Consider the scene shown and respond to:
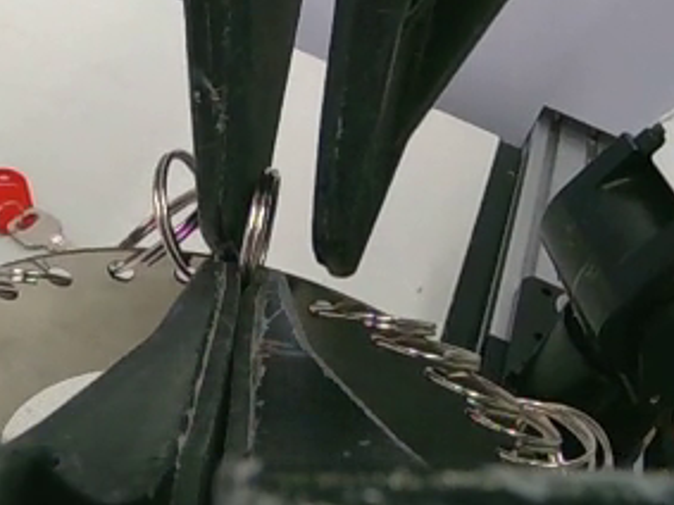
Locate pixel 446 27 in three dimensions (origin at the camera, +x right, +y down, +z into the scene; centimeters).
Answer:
(1.9, -4.0, 16.4)

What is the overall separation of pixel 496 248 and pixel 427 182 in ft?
0.207

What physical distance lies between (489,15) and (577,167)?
1.710 ft

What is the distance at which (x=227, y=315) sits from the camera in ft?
0.387

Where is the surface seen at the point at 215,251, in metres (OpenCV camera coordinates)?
(-0.019, 0.000, 0.146)

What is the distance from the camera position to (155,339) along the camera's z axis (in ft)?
0.355

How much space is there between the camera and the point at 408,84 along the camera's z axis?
0.152 meters

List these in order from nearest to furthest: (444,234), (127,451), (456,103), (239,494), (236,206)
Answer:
(239,494) < (127,451) < (236,206) < (444,234) < (456,103)

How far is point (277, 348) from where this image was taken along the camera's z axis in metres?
0.106

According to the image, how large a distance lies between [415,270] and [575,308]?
0.478 ft

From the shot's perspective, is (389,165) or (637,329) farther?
(637,329)

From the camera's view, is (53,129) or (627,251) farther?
(53,129)

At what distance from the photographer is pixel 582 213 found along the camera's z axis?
392 millimetres

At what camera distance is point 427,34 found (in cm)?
16.1

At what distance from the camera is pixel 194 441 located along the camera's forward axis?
0.081 metres

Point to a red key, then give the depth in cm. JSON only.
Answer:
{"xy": [8, 194], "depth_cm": 46.3}

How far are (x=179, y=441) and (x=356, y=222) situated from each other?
0.218 feet

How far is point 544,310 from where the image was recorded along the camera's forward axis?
20.52 inches
